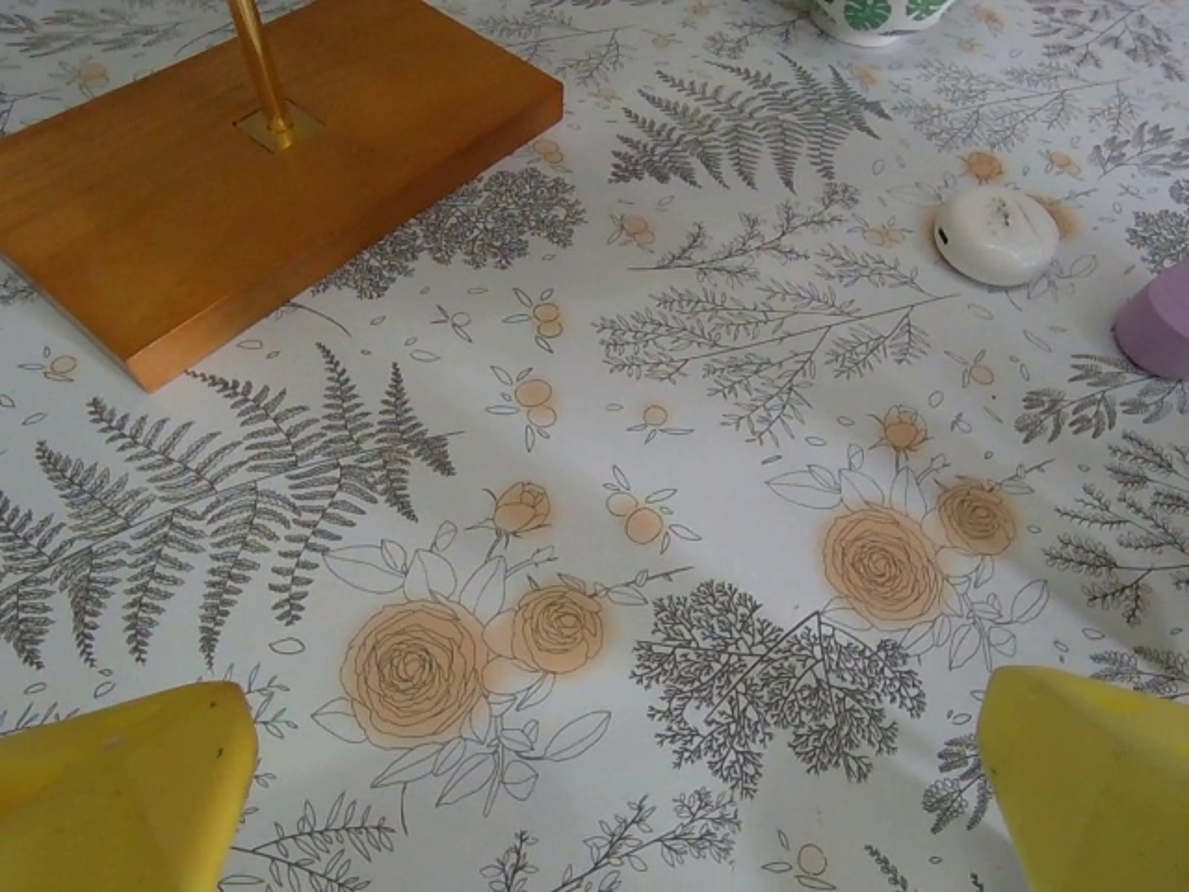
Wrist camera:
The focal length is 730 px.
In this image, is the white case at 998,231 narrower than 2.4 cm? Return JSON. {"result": false}
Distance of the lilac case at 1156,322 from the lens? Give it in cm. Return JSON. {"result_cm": 27.4}
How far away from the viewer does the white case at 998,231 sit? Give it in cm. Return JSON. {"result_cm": 29.2}
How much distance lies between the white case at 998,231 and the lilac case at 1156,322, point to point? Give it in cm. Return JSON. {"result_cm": 6.7}
